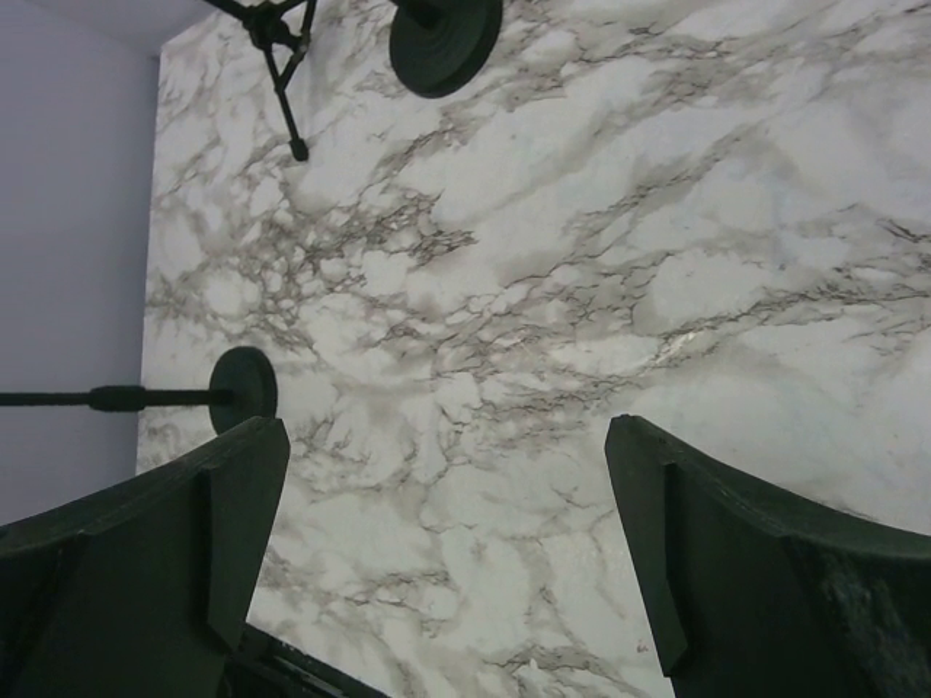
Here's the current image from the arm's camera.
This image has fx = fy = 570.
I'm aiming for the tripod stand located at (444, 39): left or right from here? left
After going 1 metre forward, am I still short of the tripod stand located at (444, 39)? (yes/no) no
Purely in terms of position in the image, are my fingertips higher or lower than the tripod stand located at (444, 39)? lower
